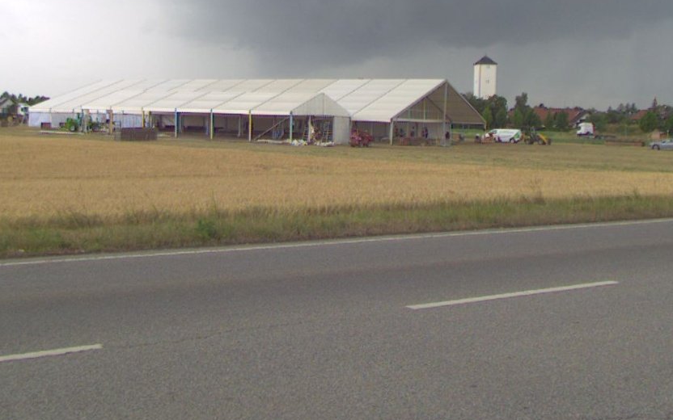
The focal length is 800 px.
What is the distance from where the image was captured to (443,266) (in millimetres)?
9238

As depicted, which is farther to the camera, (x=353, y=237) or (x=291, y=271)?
(x=353, y=237)

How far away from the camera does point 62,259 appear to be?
8.87 m

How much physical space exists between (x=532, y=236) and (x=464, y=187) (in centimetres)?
780

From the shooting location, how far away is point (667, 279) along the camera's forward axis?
29.7 ft

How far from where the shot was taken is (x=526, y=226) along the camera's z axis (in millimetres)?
13522

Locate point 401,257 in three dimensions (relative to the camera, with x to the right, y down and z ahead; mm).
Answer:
(745, 530, 9743)

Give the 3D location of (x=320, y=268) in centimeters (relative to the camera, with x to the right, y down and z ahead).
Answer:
(-19, 61, 880)

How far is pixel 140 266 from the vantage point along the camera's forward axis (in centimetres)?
860

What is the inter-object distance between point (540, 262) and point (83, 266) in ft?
17.4

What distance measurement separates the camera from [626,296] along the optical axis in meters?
8.00

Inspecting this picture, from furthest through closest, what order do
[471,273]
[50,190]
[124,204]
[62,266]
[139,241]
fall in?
1. [50,190]
2. [124,204]
3. [139,241]
4. [471,273]
5. [62,266]

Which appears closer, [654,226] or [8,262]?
[8,262]

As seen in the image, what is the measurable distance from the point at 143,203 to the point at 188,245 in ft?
14.1

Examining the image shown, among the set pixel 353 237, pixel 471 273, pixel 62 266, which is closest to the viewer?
pixel 62 266

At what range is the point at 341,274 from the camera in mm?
8598

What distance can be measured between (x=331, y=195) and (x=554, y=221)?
479 cm

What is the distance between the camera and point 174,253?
9531mm

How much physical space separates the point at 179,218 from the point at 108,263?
3193 mm

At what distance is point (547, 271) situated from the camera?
9.10m

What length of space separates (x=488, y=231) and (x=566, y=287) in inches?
180

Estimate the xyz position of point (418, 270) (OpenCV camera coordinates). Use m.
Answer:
(0.87, 0.62, 9.07)

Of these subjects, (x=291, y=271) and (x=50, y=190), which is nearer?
(x=291, y=271)
